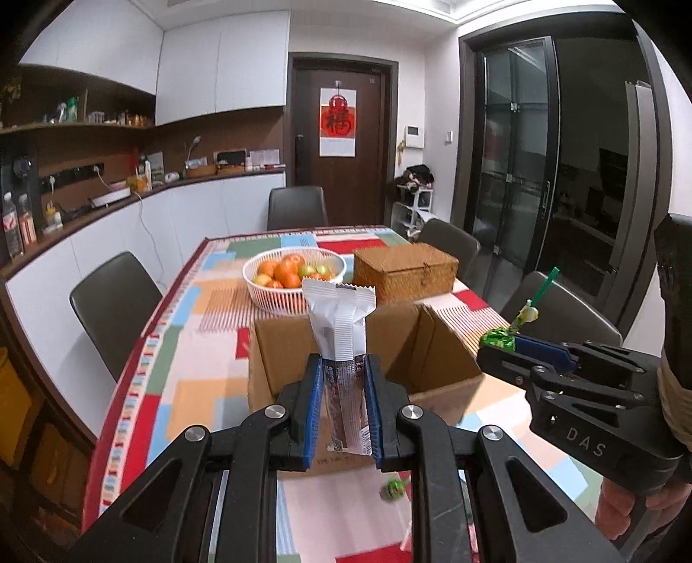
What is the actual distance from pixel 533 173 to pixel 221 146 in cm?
224.7

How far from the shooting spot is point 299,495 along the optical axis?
252 mm

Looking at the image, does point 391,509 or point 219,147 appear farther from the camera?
point 219,147

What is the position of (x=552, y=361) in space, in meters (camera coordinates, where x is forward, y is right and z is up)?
(0.131, 0.138, -0.044)

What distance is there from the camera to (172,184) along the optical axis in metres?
1.551

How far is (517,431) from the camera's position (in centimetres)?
31.2

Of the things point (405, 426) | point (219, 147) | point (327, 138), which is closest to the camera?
point (405, 426)

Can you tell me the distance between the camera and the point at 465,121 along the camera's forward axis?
58.45 inches

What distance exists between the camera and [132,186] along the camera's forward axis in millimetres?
1220

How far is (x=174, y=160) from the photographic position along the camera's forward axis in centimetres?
168.9

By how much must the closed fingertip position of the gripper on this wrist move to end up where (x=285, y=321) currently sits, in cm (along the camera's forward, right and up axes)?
(18.6, -6.9, 0.3)

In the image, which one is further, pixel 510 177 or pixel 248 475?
pixel 510 177

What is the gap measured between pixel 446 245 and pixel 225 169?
5.614 ft

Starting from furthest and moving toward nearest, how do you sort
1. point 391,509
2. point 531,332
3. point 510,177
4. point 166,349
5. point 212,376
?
point 510,177 → point 531,332 → point 166,349 → point 212,376 → point 391,509

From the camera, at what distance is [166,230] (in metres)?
1.517

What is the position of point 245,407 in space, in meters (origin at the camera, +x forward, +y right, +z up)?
(0.366, -0.152, -0.174)

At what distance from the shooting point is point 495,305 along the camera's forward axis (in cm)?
168.6

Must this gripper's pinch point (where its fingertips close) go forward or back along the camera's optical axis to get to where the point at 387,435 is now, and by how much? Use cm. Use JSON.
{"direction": "back", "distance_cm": 5.6}

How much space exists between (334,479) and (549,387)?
0.918 ft

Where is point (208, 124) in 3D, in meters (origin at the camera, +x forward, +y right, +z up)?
(1.633, -1.091, 1.376)

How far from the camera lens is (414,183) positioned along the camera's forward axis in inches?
80.80

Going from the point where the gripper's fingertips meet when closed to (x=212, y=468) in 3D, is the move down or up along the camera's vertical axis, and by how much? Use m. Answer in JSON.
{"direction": "down", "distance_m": 0.020}

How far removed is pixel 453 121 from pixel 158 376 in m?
2.272

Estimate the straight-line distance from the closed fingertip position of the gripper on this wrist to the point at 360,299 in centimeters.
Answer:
3.3

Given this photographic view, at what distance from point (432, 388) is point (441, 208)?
202.0 cm

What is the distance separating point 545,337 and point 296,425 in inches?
27.76
